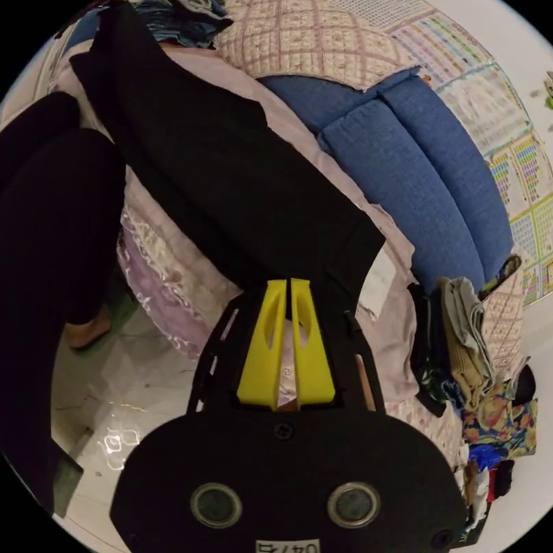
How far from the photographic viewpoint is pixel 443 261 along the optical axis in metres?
0.85

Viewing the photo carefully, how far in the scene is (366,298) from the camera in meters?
0.47

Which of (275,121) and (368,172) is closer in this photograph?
(275,121)

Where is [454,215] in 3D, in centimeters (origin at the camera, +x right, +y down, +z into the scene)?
(98.8, -36.8, 76.5)

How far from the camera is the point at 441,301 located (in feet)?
2.21

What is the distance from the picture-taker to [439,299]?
0.71 metres

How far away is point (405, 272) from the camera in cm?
85.7

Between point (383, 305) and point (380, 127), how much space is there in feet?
2.93

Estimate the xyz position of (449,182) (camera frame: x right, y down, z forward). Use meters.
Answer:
(0.938, -0.546, 0.730)

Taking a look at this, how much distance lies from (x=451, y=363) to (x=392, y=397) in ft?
0.99

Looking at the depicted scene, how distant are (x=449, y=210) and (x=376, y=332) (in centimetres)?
90.7

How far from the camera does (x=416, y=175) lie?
2.501ft

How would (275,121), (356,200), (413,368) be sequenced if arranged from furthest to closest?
(356,200) > (275,121) > (413,368)

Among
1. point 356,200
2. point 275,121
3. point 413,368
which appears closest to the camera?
point 413,368

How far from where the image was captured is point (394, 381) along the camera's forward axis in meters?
0.44

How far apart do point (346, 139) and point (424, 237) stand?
67.5cm

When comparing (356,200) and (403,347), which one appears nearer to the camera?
(403,347)

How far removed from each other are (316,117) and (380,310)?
105.6cm

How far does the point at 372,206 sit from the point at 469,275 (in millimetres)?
775

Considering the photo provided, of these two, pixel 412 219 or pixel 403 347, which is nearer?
pixel 403 347

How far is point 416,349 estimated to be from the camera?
54.1 cm

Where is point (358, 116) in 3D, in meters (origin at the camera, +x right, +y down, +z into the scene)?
(0.403, -0.857, 0.768)

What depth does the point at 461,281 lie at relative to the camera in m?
0.54
